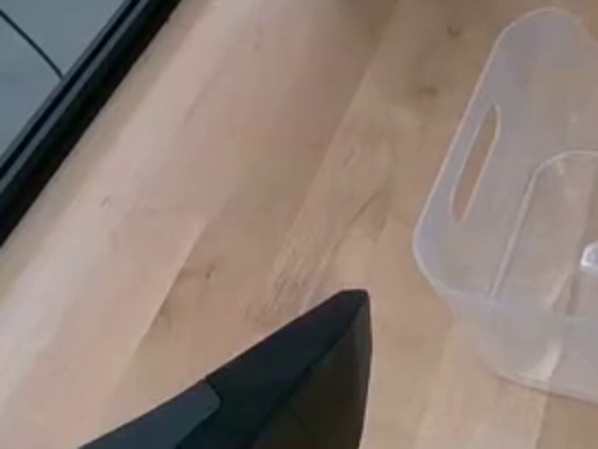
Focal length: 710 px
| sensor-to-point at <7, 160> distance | 43.3 cm |
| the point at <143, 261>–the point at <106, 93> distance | 13.5 cm |
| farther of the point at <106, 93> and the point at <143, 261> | The point at <106, 93> |
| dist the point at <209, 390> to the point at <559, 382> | 22.7 cm |
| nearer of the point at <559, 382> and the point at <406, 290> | The point at <559, 382> |
